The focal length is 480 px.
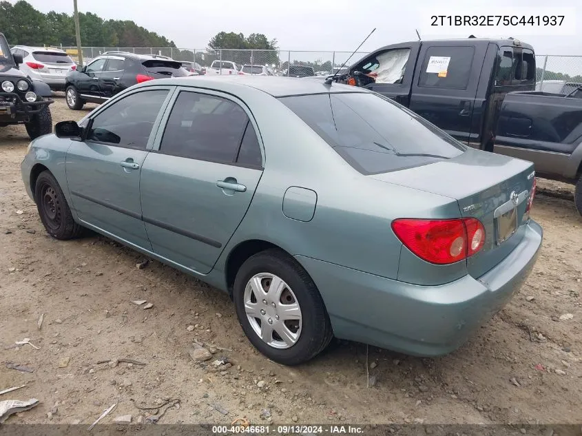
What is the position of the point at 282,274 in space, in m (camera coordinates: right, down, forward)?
(-0.05, 0.30, 2.52)

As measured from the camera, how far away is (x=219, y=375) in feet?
8.72

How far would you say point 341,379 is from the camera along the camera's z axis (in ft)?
8.65

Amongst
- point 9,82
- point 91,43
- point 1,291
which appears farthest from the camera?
point 91,43

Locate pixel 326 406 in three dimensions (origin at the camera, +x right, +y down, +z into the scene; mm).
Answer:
(183, 963, 2436)

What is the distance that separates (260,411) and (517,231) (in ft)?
5.68

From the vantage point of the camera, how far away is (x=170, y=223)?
3.13m

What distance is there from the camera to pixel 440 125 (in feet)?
20.4

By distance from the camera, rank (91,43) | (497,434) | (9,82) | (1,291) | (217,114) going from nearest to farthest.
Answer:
(497,434) < (217,114) < (1,291) < (9,82) < (91,43)

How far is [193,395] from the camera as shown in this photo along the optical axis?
2498 mm

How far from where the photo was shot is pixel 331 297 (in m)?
2.36

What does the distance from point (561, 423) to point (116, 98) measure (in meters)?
3.67

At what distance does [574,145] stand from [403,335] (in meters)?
4.16

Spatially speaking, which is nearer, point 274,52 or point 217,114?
point 217,114

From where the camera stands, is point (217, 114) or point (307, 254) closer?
point (307, 254)

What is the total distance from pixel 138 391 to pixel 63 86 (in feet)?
52.5

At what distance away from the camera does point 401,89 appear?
656 centimetres

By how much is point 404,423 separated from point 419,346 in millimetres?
416

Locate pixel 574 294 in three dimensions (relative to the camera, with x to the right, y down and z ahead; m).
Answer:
(2.18, 0.59, 3.66)

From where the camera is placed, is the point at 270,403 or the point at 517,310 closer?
the point at 270,403

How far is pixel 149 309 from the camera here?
11.0 ft

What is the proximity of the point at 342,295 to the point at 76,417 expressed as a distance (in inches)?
56.8

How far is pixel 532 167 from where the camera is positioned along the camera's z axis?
283 cm
